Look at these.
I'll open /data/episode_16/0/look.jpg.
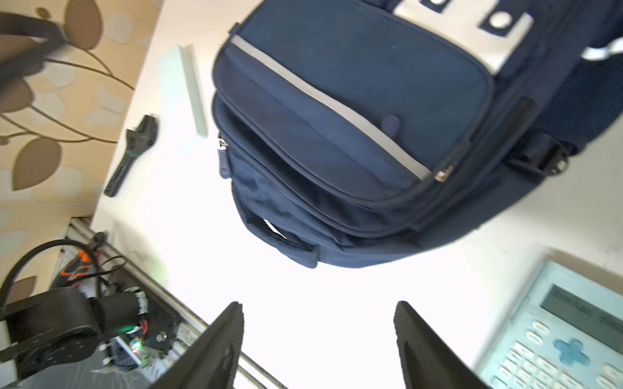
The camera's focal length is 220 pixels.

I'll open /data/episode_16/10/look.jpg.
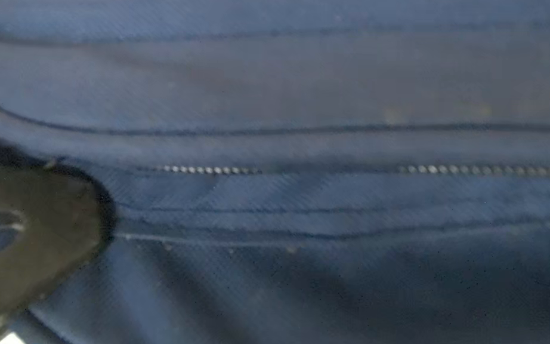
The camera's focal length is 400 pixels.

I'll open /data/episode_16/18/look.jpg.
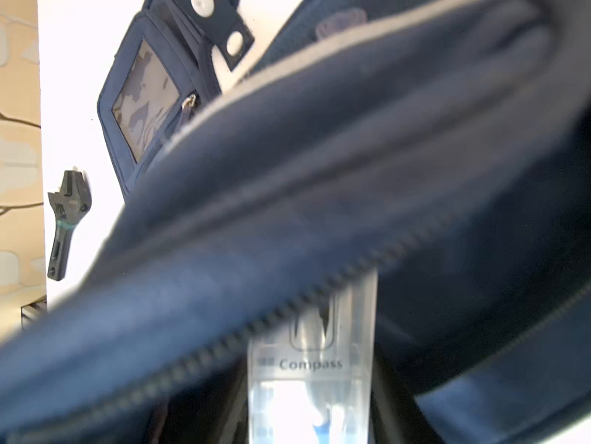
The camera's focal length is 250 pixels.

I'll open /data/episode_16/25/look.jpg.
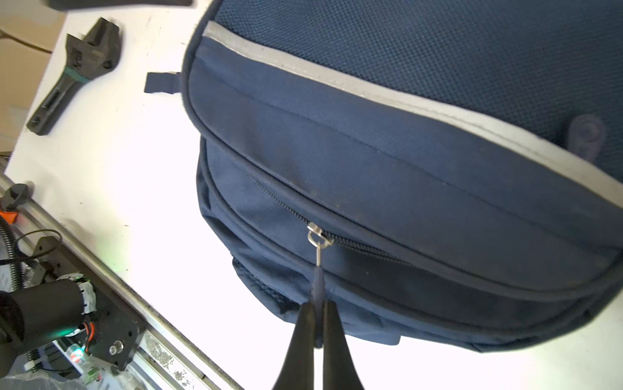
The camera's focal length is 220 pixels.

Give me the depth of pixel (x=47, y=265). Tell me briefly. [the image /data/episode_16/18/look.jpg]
Approximately 45.5 cm.
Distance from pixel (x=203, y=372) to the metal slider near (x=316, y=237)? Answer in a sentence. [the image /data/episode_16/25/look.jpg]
It comes to 25.7 cm.
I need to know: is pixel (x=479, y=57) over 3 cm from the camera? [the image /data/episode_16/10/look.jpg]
Yes
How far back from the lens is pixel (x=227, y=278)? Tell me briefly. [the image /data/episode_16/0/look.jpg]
Maybe 34.2 cm.
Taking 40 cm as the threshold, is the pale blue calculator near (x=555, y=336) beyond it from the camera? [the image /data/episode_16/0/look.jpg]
No
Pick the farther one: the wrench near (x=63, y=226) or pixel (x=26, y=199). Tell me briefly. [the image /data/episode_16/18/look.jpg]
Probably pixel (x=26, y=199).
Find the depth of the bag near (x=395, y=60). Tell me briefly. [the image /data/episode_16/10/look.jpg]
Looks like 7.3 cm.
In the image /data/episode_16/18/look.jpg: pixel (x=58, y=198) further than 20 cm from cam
Yes
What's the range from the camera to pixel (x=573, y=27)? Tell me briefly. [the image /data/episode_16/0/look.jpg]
16.0 cm or so.
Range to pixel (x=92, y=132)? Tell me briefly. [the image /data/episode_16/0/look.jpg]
50.8 cm.
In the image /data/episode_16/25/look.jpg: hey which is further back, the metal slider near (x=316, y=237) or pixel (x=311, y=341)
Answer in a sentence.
It would be the metal slider near (x=316, y=237).
